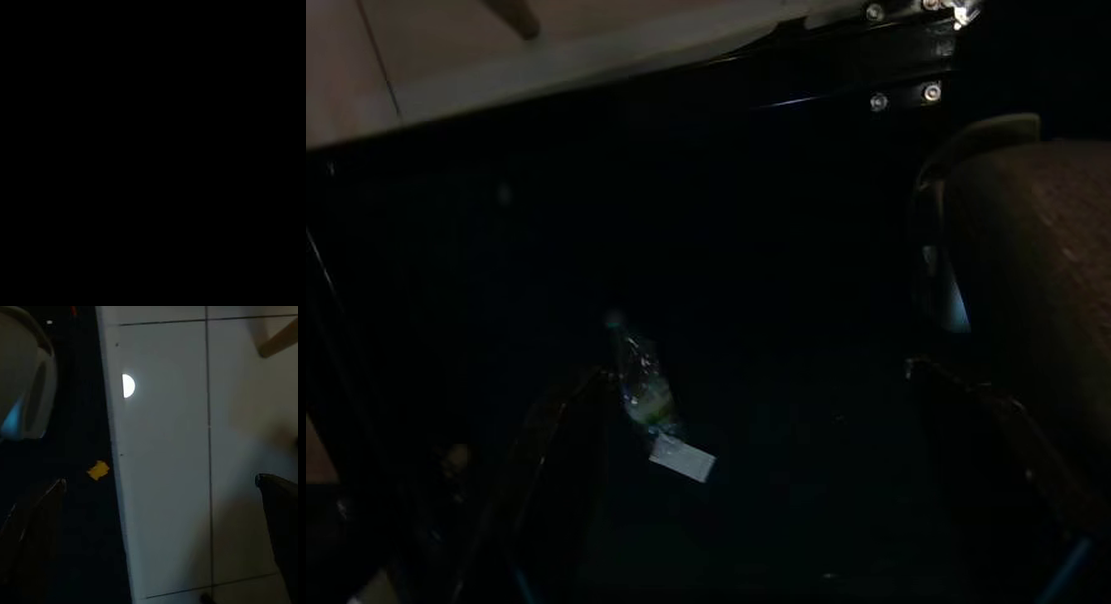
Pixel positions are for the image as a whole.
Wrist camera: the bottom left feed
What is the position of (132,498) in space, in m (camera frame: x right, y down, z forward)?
(-0.035, 0.088, 0.672)

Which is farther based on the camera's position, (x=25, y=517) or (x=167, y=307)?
(x=167, y=307)

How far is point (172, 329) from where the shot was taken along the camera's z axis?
0.601 meters

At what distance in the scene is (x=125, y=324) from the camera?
0.582 meters

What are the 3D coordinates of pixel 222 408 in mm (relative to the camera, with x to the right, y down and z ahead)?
(148, -95, 668)

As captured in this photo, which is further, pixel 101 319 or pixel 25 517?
pixel 101 319

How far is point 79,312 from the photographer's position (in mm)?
565

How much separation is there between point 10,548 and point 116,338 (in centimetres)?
56.0

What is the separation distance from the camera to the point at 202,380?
2.111 feet

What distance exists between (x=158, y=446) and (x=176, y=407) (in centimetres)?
8.5

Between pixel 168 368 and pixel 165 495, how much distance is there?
0.262m

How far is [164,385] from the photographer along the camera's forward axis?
628mm

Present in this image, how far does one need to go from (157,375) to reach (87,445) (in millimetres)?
189

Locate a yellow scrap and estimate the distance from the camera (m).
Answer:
(97, 470), 0.627 m

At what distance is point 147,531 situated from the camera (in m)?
0.702

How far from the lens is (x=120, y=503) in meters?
0.670

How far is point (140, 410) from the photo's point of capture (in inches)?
24.85
